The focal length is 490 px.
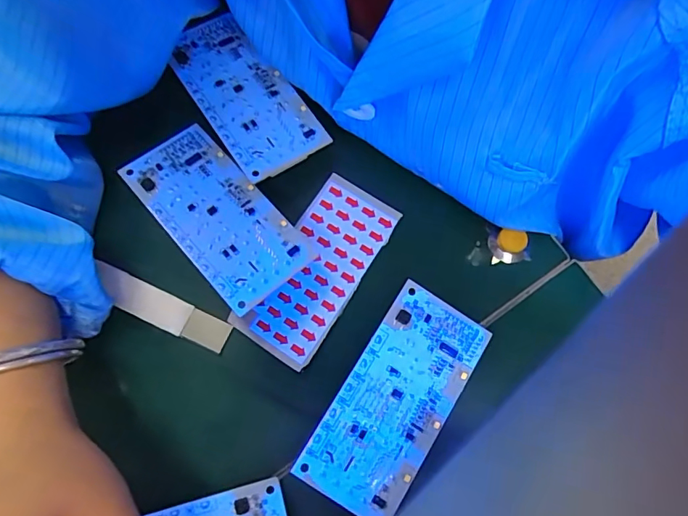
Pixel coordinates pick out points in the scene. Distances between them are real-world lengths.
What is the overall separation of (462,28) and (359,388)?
172 mm

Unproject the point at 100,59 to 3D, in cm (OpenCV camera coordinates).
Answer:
(-12.2, -9.9, 24.6)

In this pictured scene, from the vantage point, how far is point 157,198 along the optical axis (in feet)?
0.917

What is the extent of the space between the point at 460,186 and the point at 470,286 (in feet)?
0.214

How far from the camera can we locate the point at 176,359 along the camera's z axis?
278 millimetres

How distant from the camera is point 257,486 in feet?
0.806

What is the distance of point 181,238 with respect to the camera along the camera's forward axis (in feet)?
0.892

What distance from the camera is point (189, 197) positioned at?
28.2cm

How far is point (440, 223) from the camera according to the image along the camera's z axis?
0.968ft

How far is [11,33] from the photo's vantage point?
227mm

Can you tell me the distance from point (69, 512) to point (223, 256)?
141 mm

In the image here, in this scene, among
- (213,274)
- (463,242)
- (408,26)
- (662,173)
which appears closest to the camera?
(408,26)

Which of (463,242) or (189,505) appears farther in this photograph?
(463,242)

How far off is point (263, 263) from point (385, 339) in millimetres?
79

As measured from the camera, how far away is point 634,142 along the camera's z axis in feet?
0.643

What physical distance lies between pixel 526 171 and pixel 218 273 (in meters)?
0.166

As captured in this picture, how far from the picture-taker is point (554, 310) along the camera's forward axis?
0.281 meters

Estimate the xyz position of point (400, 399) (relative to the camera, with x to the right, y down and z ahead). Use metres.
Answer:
(0.030, 0.074, 0.253)

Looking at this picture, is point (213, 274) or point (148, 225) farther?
point (148, 225)

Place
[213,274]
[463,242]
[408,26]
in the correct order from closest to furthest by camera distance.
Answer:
[408,26] → [213,274] → [463,242]

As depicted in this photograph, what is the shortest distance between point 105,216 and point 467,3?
0.237 m

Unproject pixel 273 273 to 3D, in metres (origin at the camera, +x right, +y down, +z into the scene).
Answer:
(-0.039, 0.009, 0.268)
